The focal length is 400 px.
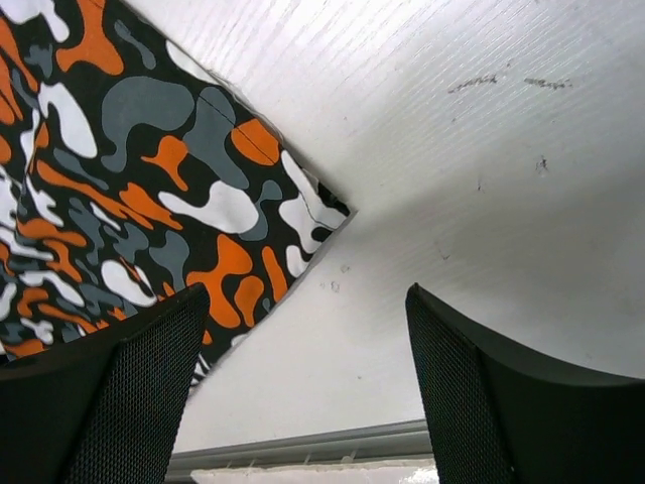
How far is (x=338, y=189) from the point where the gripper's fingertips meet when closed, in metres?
0.056

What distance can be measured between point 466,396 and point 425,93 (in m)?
0.105

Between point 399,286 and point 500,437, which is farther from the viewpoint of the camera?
point 399,286

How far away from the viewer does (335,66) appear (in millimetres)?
149

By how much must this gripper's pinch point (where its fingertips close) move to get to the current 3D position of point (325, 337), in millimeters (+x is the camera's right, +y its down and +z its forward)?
(5, 33, 88)

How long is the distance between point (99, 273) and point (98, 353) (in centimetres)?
26.6

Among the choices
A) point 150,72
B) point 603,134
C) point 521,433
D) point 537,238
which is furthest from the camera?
point 150,72

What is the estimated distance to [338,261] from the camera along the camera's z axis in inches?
7.94

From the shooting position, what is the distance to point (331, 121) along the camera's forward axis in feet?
0.532

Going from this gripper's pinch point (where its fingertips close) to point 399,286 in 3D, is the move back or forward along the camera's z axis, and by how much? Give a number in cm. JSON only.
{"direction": "forward", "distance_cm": 4.4}

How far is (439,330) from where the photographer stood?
0.107 metres

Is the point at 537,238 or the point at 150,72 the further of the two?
the point at 150,72

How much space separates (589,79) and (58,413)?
0.522ft

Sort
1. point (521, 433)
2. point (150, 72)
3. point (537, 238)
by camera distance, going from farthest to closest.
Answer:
point (150, 72)
point (537, 238)
point (521, 433)

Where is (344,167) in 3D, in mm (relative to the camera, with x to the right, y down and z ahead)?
(8, -38, 171)

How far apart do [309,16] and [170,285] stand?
19.7 cm

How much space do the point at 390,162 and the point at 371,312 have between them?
0.276 feet

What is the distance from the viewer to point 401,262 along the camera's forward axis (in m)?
0.185

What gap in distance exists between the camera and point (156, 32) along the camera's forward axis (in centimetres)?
17.1

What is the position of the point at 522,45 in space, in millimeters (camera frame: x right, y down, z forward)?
(61, -66, 122)

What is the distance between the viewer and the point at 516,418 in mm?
66

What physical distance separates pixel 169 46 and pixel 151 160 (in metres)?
0.064

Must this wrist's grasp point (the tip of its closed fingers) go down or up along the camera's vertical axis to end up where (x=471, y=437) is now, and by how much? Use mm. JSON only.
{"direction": "down", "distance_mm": 23}

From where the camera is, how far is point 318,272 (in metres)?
0.212

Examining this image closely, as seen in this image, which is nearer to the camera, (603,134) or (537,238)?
(603,134)

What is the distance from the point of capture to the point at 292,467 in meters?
0.348

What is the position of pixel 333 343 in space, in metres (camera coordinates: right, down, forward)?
(0.004, 0.053, 0.238)
